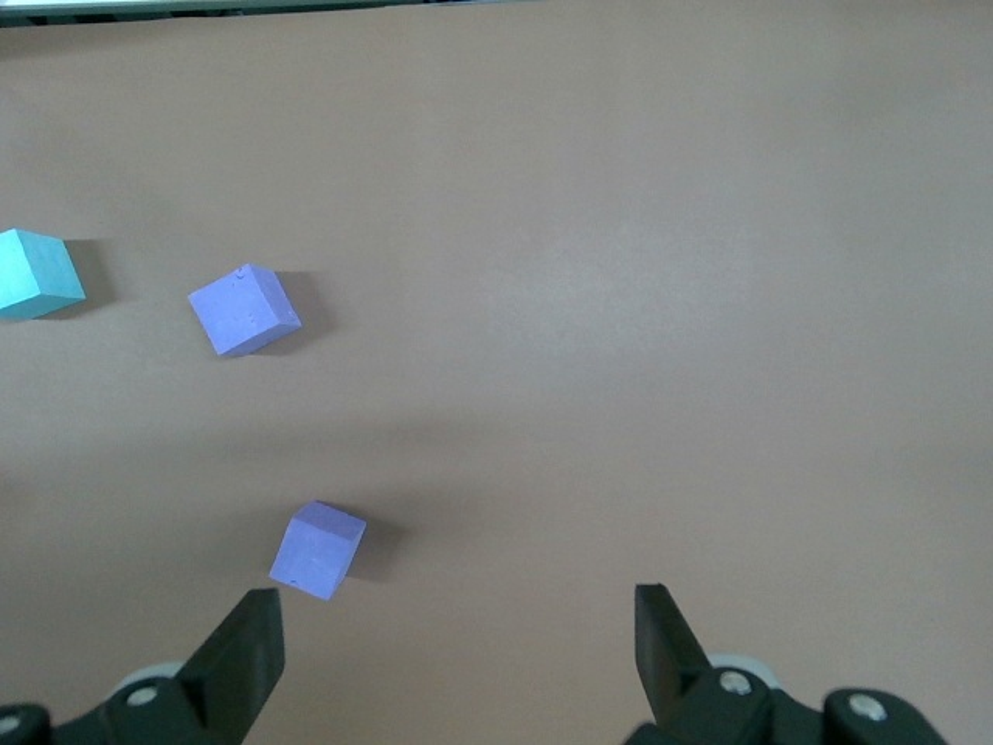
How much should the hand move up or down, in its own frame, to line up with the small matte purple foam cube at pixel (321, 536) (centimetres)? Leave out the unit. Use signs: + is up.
-12.5
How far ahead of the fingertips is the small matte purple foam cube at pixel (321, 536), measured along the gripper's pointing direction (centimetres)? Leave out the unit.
35.5
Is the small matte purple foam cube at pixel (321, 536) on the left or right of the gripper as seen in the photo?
left
